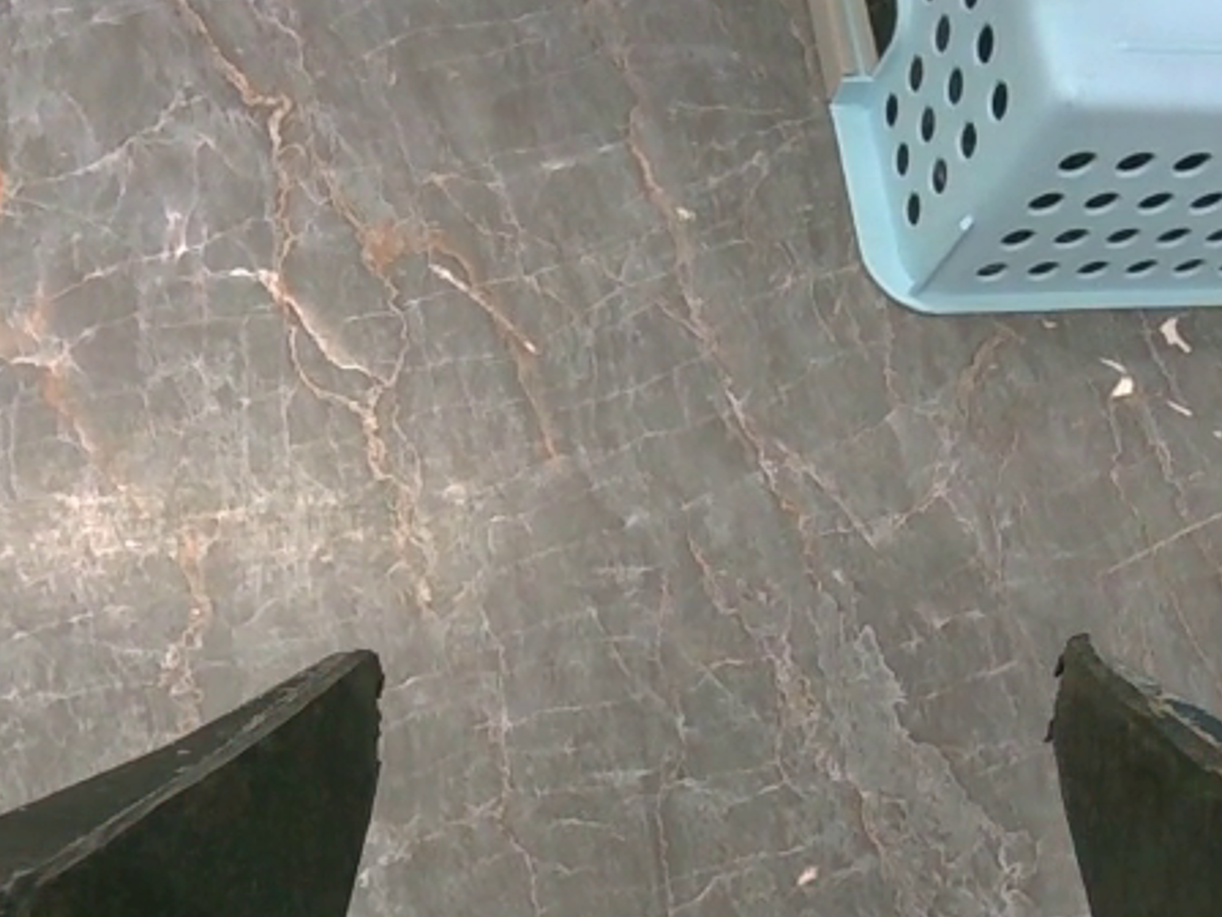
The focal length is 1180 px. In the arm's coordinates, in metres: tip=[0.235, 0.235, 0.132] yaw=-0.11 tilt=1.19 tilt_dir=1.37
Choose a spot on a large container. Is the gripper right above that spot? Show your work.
Large container: pixel (1212, 88)
Going straight down, the gripper lands at: (590, 771)
Offset right in the image ≈ 0.117 m
Offset up in the image ≈ 0.138 m
Image right, in the arm's axes = (cos(yaw), sin(yaw)) = (cos(-0.11), sin(-0.11)) = (0.994, -0.110)
Image up, in the arm's axes = (-sin(yaw), cos(yaw)) = (0.110, 0.994)
Move = offset right · image right + offset up · image up = 0.117 · (0.994, -0.110) + 0.138 · (0.110, 0.994) = (0.131, 0.124) m
Goal = tip + move = (0.235, 0.235) + (0.131, 0.124) = (0.366, 0.359) m
Length of the move = √(0.131² + 0.124²) = 0.180 m
Lined up (within 0.02 m)? 0.180 ≥ 0.02, so no
